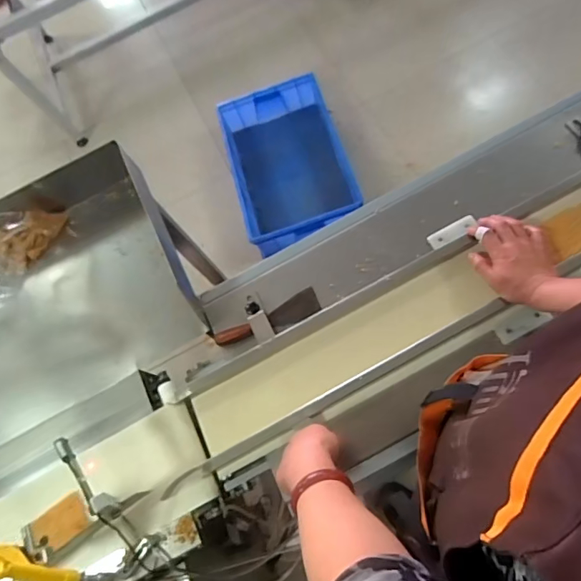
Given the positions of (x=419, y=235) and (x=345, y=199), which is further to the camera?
(x=345, y=199)

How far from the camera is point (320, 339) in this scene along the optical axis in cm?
74.2

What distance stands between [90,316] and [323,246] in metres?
0.448

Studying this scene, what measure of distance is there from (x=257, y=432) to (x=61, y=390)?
396 mm

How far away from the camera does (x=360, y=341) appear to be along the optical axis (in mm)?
740

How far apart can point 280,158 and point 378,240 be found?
1.140 m

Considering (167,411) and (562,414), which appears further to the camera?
(167,411)

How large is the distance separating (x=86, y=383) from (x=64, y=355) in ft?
0.228

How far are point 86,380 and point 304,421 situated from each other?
41.2 centimetres

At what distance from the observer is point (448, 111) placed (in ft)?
6.242

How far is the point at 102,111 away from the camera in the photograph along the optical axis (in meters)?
1.937

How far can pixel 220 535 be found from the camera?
91.0 centimetres

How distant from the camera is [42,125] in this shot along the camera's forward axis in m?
2.000

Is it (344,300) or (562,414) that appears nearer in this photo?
(562,414)

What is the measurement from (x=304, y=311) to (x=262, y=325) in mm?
71

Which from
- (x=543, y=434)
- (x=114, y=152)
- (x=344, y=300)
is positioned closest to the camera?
(x=543, y=434)

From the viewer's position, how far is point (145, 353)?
2.684 ft

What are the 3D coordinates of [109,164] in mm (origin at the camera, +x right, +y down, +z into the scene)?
(-340, -238, 899)

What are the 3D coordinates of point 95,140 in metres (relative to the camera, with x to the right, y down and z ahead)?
(-0.798, -0.618, 1.956)

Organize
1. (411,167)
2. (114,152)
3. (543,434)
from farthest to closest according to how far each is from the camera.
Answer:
1. (411,167)
2. (114,152)
3. (543,434)

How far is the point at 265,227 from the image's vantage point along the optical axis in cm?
174.3

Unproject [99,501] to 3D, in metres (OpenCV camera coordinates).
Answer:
(-0.243, 0.270, 0.613)

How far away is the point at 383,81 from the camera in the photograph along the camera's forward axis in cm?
192.1
